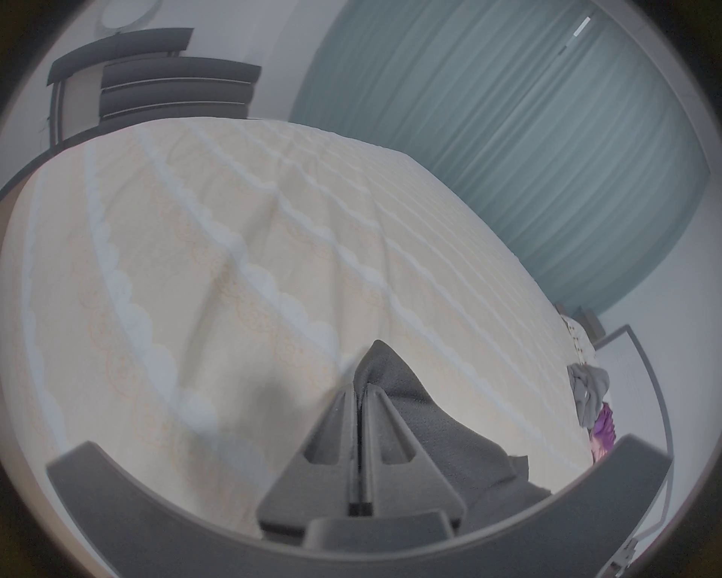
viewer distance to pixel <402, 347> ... 0.146 m.
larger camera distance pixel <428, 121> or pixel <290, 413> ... Pixel <428, 121>.
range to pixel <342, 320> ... 0.132 m.
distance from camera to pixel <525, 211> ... 1.046 m.
